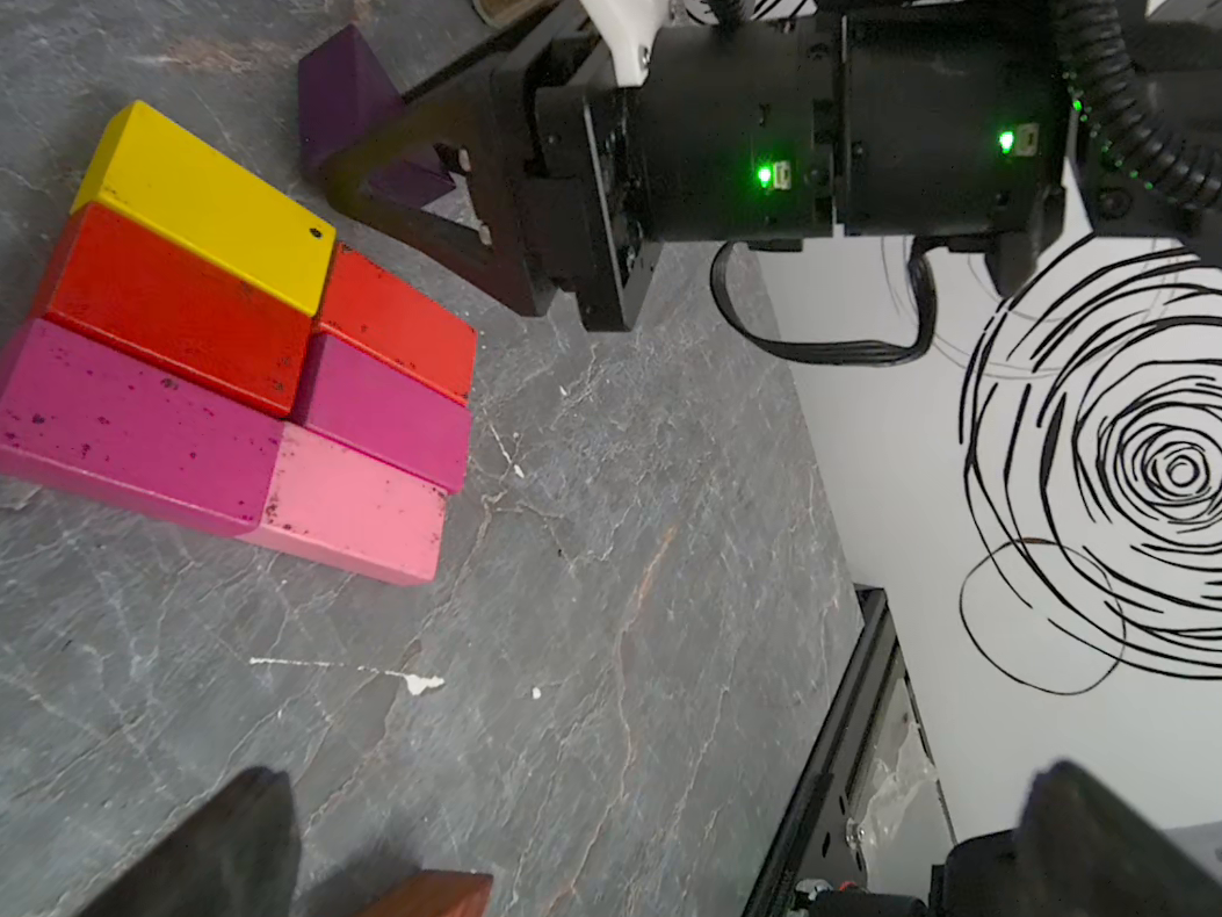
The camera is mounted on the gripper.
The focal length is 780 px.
Query: i need the depth for the pink block at pixel <100, 427>
In cm, please. Leave out the unit.
Result: 17
Query: I need the width of the rectangle at pixel <131, 287>. In cm, please. Leave out the unit.
Result: 3
Query: How much distance lies between the pink block at pixel <100, 427> and the yellow brick at pixel <163, 177>, point to point in cm? Leave out the unit.
Result: 6
